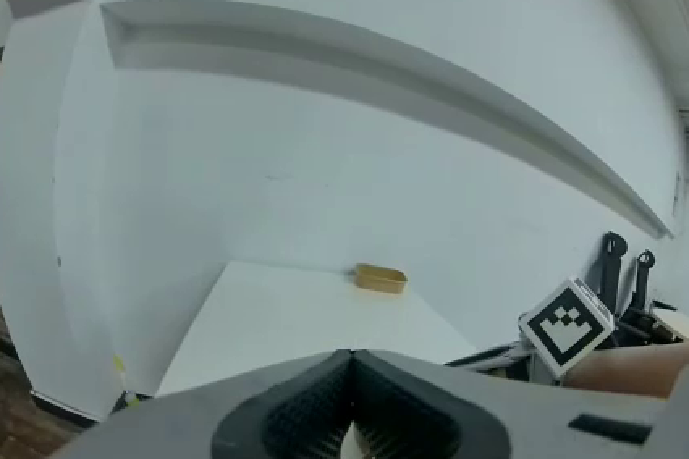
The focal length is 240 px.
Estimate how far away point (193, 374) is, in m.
0.302
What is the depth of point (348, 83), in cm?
72.4
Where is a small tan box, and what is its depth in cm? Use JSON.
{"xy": [376, 278], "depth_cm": 75.4}
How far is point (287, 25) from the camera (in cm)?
57.2
